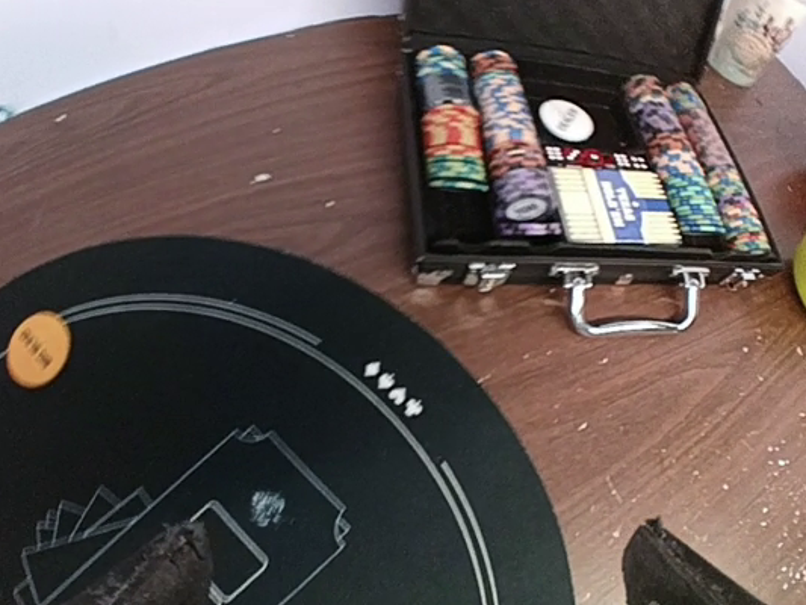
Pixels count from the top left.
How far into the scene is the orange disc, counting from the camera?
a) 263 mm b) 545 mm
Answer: a)
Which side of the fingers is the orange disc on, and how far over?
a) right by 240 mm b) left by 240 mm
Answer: b)
